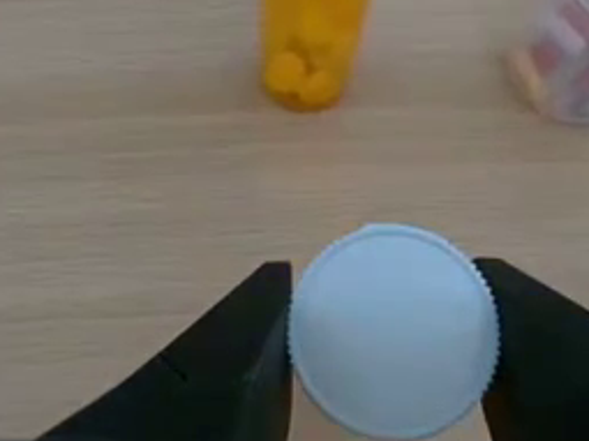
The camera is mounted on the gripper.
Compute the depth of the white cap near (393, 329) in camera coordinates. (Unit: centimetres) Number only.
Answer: 9.4
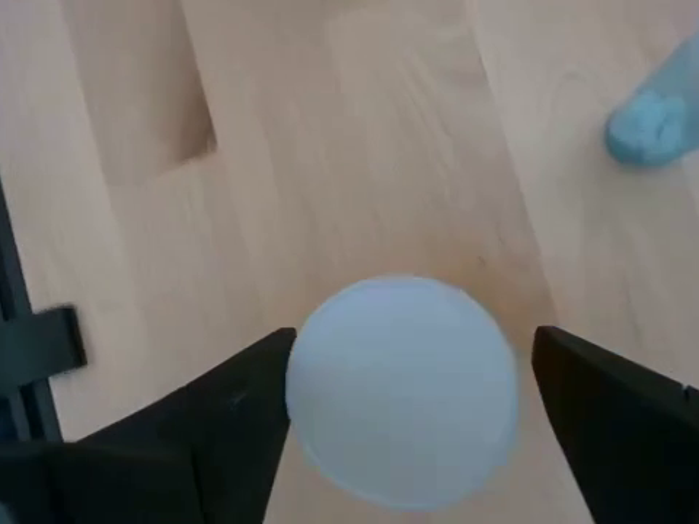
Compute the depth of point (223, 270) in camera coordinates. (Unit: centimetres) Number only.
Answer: 17.0
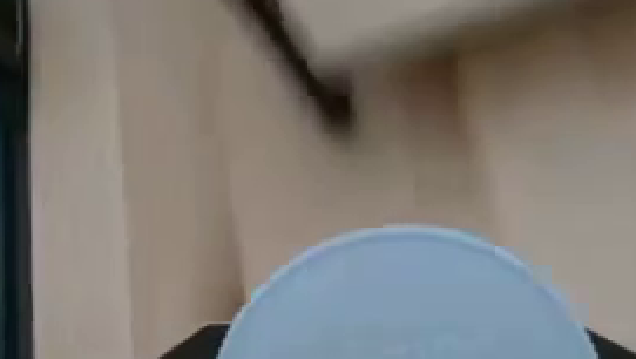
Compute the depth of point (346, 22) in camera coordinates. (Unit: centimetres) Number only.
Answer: 25.0
